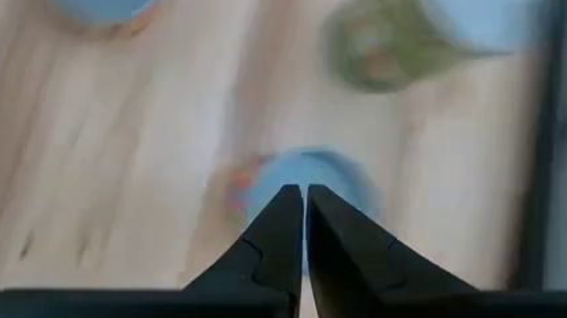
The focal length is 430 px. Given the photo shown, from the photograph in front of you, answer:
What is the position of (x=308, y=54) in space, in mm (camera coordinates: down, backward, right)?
(-66, -272, 16)

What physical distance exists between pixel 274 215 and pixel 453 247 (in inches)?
9.74

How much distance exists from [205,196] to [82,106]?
8.3 centimetres

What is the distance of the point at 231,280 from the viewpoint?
6.2 cm

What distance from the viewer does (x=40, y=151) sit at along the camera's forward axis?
21.7 cm

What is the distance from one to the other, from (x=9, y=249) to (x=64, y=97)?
0.08 meters

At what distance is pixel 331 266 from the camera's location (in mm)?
81

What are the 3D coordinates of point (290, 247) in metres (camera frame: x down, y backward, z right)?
(0.015, -0.073, 0.001)

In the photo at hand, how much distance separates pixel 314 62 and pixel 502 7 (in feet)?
0.37

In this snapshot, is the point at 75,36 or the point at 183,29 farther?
the point at 183,29

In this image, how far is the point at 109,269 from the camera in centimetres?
22.6

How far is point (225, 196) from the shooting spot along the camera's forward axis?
0.25 meters

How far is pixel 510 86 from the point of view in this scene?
1.065 feet

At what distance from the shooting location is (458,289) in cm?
6.3

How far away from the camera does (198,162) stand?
0.24m

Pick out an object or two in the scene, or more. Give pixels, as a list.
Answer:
- can [302,180]

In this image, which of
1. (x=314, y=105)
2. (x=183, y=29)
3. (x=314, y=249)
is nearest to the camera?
(x=314, y=249)

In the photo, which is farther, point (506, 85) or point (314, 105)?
point (506, 85)
